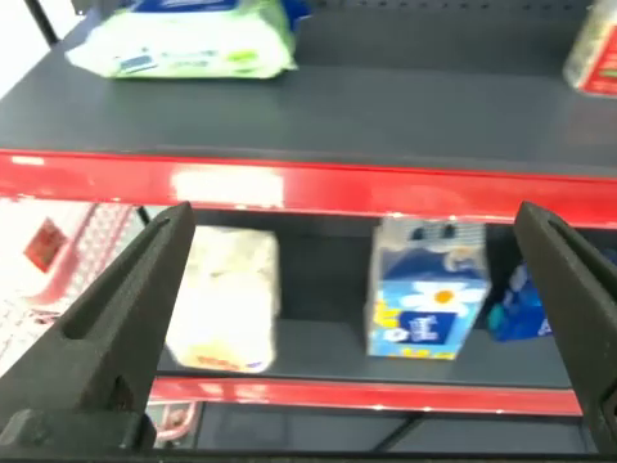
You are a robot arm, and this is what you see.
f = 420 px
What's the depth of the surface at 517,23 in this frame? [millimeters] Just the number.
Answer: 498
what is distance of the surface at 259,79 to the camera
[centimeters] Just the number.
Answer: 41.0
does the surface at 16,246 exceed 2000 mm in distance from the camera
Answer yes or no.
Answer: no
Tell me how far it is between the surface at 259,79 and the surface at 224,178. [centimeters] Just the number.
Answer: 13.3
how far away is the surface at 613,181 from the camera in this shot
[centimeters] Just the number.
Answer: 31.1
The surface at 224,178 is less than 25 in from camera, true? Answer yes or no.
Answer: yes
